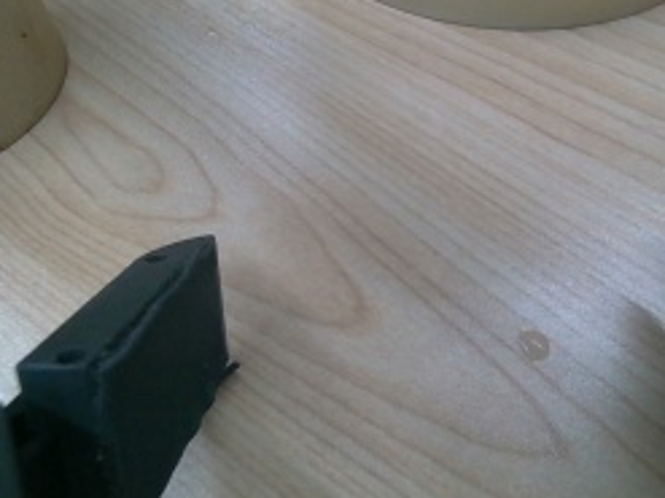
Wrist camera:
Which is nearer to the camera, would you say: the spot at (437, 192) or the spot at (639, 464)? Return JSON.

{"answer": "spot at (639, 464)"}

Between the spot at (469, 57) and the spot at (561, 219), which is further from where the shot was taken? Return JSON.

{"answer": "spot at (469, 57)"}

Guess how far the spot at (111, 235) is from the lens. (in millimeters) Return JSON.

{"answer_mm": 118}

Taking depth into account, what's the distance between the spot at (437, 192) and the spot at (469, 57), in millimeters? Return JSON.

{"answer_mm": 38}

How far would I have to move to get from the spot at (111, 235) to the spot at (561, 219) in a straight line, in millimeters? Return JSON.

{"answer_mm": 87}

